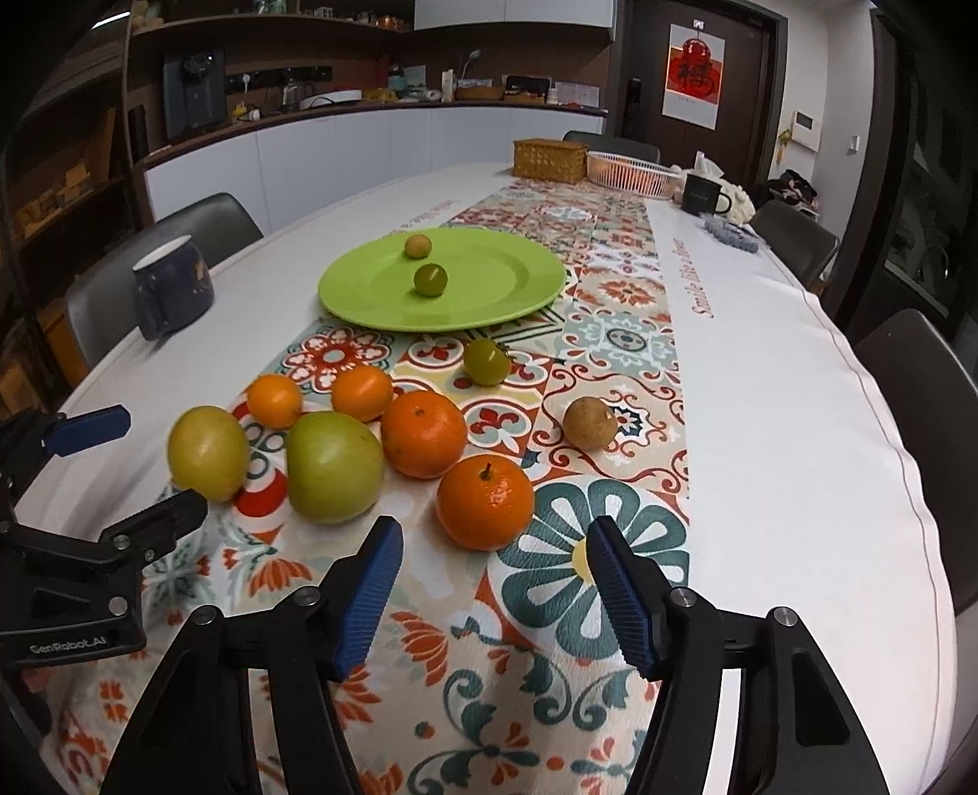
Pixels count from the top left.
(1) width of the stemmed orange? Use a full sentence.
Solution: The stemmed orange measures 0.040 meters across.
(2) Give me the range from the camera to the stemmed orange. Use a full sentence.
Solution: The stemmed orange appears at a camera distance of 0.141 meters.
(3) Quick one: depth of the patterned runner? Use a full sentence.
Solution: From where the picture was taken, the patterned runner is about 0.274 meters away.
